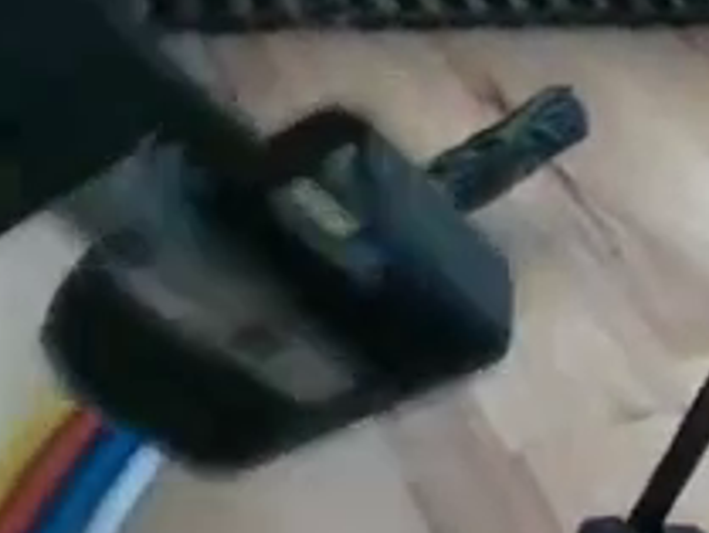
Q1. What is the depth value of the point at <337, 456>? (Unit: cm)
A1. Its depth is about 19.7 centimeters.

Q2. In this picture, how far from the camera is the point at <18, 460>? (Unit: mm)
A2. About 191 millimeters from the camera.

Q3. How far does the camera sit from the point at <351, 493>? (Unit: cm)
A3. That's 19.0 centimeters.

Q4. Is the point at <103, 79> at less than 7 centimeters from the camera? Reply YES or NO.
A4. NO

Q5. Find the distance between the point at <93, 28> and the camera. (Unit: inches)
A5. It's 4.1 inches away.

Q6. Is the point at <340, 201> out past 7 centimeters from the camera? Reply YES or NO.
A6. YES

